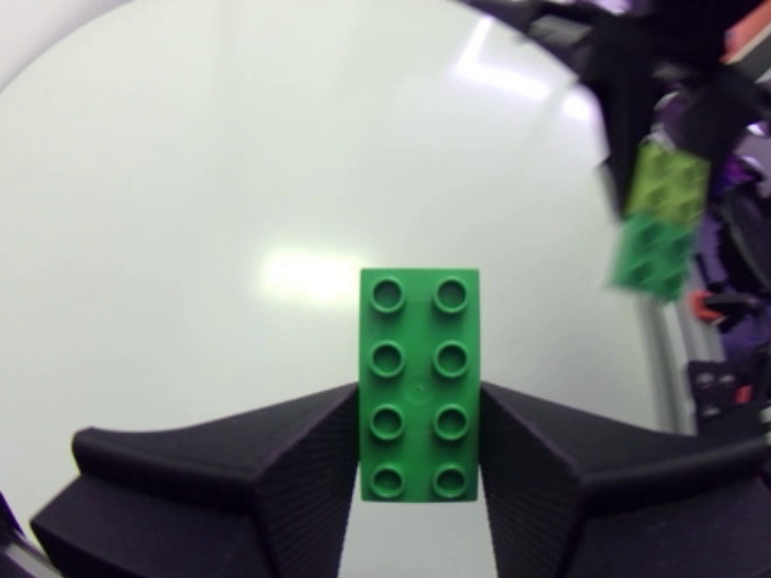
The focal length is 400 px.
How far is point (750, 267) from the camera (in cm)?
94.0
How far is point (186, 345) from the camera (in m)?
0.221
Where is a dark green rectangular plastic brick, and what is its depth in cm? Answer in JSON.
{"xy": [419, 386], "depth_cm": 9.8}
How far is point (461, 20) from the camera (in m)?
0.623
